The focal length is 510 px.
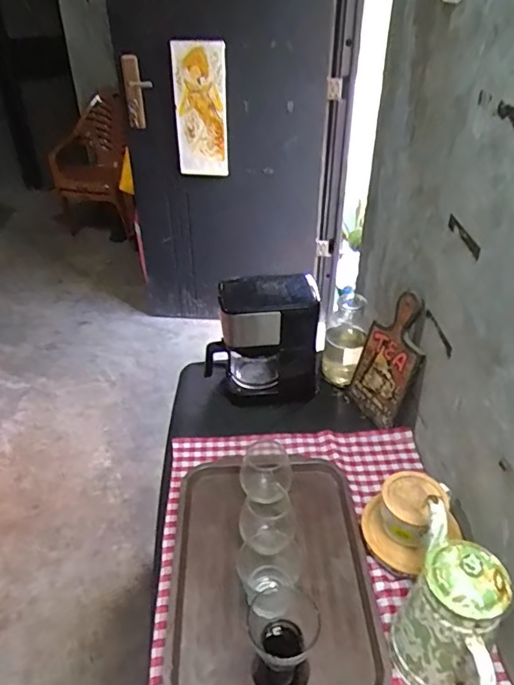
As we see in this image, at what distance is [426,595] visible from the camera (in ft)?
2.018

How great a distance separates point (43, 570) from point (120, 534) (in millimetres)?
232

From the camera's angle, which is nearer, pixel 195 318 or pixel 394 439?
pixel 394 439

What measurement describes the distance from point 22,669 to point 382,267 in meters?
1.326

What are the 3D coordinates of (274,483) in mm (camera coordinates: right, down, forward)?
(31, 244, 885)

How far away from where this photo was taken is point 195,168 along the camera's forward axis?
2185 millimetres

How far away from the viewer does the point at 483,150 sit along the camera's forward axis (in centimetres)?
71.1

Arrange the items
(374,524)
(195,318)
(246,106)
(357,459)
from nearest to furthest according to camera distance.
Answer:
1. (374,524)
2. (357,459)
3. (246,106)
4. (195,318)

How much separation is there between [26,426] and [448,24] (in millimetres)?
1757

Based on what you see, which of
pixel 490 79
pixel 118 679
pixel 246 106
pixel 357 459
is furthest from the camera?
pixel 246 106

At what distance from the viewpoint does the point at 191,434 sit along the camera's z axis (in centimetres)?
105.2

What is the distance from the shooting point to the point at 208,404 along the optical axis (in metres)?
1.100

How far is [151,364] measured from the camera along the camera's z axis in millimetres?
2194

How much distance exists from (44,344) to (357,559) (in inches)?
69.69

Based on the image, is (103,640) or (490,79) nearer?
(490,79)

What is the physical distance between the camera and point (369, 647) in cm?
70.6

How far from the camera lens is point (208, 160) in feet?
6.974

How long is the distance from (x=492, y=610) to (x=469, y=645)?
5.2 cm

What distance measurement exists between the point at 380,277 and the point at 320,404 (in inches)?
13.36

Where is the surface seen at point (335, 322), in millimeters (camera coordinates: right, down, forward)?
(181, -45, 1174)

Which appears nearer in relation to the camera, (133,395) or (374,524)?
(374,524)

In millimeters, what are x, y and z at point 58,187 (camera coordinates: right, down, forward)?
(-995, -778, 2557)

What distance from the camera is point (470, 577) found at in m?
0.586
